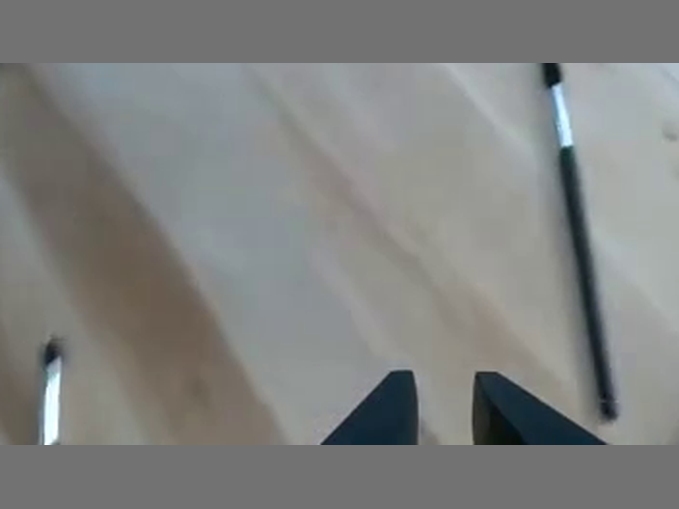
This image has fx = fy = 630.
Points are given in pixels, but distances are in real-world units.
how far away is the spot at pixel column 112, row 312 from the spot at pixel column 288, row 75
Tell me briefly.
Roughly 12.0 cm.
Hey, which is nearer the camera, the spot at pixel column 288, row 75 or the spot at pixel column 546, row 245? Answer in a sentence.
The spot at pixel column 546, row 245 is closer to the camera.
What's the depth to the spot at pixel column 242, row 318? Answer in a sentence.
The depth is 23.3 cm.
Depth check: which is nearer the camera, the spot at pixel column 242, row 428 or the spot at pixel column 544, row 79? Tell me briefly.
the spot at pixel column 242, row 428
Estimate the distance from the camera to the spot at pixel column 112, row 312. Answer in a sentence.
I'd say 24.2 cm.
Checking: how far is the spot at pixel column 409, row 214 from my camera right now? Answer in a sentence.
It's 23.9 cm away.
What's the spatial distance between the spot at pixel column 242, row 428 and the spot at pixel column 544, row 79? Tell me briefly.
Roughly 18.1 cm in a straight line.
